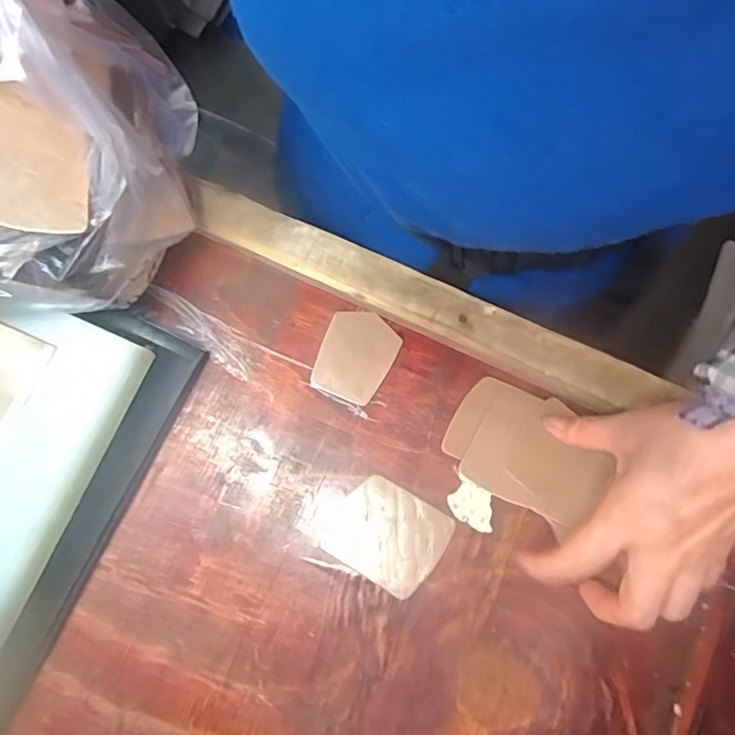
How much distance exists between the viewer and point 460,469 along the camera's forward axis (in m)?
0.358

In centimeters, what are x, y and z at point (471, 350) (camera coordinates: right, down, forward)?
(6.8, -1.2, 36.3)

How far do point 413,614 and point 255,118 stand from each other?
142.2 centimetres

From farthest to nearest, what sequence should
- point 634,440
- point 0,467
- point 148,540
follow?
point 148,540, point 0,467, point 634,440

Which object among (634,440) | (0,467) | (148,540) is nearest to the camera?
(634,440)

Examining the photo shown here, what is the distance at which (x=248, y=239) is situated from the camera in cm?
37.3

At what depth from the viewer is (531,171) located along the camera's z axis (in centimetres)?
19.6

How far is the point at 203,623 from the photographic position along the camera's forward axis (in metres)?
0.359

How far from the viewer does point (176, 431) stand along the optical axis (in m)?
0.378

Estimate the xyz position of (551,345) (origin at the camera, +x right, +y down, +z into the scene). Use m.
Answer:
(0.116, -0.015, 0.352)

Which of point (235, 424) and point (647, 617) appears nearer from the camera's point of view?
point (647, 617)

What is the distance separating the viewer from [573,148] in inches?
7.22

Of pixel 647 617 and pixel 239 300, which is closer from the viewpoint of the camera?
pixel 647 617

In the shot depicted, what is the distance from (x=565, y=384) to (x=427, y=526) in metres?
0.125

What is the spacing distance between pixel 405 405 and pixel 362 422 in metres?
0.030

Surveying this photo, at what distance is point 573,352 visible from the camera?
35.1 cm

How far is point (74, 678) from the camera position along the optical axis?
35.8 cm

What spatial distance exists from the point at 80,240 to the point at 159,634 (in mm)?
241

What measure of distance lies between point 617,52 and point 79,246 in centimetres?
28.3

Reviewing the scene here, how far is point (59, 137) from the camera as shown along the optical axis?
0.302 m

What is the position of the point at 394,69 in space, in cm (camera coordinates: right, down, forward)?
(1.0, -11.1, 20.1)

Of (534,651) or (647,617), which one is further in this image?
(534,651)

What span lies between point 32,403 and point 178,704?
0.200 m
